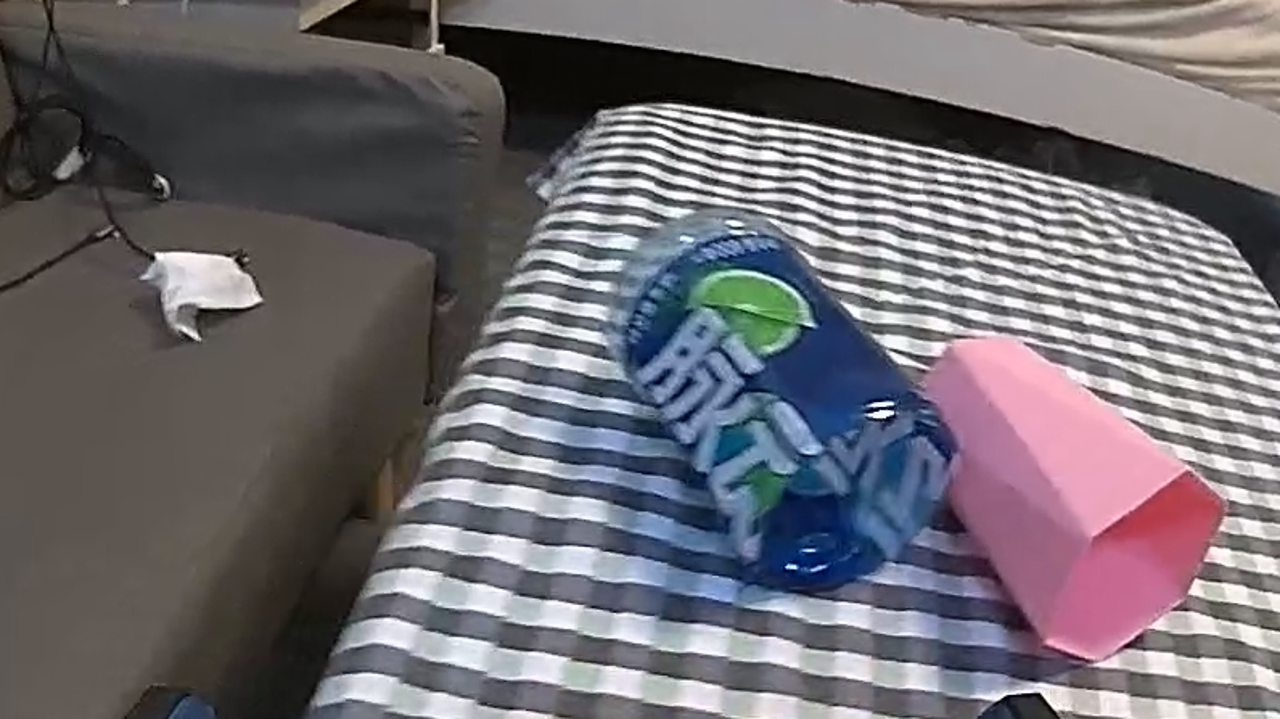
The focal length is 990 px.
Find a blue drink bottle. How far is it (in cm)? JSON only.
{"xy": [811, 439], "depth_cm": 24.0}
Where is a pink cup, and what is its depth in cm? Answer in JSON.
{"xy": [1097, 528], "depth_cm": 22.8}
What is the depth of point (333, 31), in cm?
121.0
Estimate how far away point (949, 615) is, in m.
0.276
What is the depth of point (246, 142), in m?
0.844
